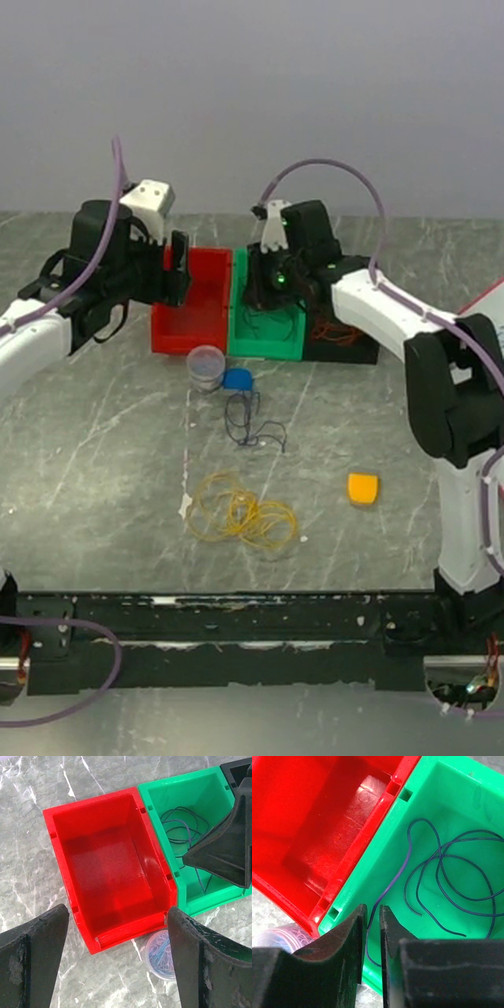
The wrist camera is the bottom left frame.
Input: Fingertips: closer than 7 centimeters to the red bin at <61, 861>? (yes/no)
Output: No.
